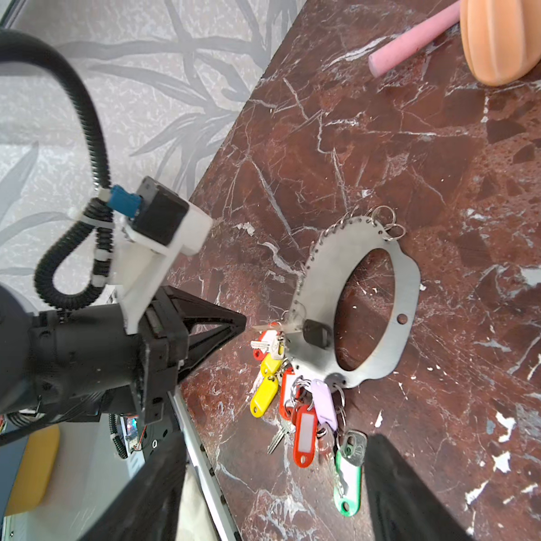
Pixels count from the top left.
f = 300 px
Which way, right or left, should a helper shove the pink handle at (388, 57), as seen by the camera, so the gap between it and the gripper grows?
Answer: right
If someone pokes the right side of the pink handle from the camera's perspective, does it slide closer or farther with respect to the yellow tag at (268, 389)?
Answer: closer
